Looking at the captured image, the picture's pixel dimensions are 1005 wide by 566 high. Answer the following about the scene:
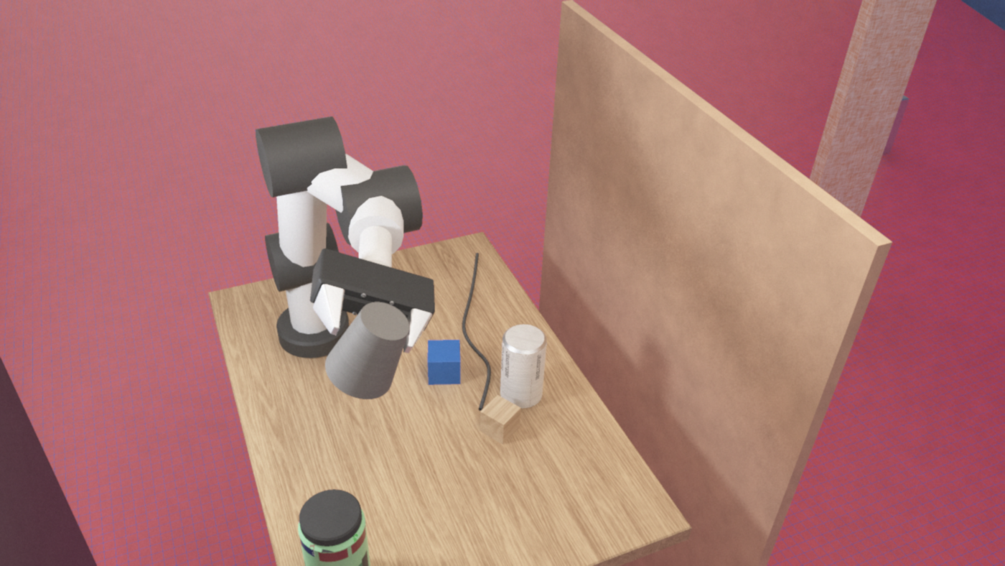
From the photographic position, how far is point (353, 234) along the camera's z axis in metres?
1.079

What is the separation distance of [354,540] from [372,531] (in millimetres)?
163

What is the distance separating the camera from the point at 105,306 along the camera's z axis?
2.592 metres

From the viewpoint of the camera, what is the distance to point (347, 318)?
141.6cm

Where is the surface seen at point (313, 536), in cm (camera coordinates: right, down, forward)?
(-21.3, 28.5, 95.4)

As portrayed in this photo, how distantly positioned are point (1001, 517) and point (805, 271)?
1.467 meters

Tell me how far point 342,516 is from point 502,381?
39.3cm

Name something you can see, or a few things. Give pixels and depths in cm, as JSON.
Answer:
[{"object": "can", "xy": [522, 365], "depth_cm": 125.0}]

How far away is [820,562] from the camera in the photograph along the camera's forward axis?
1962 mm

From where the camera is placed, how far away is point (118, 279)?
8.841 ft

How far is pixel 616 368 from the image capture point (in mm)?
1594

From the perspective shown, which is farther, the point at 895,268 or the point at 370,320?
the point at 895,268

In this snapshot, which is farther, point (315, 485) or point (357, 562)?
point (315, 485)

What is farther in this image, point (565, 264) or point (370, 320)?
point (565, 264)

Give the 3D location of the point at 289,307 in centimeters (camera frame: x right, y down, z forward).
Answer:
(-34.3, 4.0, 136.8)

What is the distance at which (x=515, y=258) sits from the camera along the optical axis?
284.5 cm

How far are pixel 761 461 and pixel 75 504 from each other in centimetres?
163.1

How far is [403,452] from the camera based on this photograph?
1.238 metres
